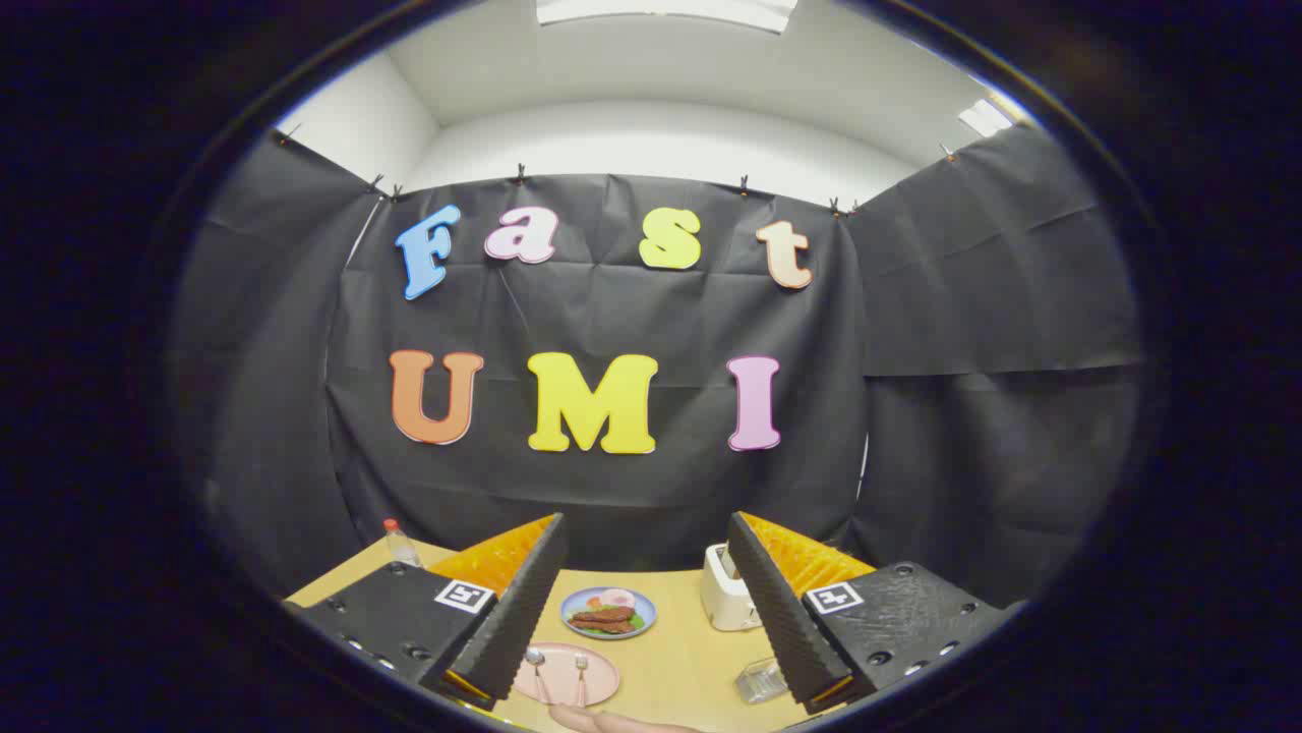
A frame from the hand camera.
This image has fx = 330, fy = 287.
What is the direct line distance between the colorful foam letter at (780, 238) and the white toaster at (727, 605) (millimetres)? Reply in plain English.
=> I get 1212 mm.
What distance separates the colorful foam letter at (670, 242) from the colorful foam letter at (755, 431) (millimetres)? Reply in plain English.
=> Close to 704 mm.
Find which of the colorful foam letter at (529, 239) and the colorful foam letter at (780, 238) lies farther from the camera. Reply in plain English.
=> The colorful foam letter at (780, 238), by depth.
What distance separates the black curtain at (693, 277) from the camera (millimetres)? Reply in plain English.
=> Estimated at 955 mm.
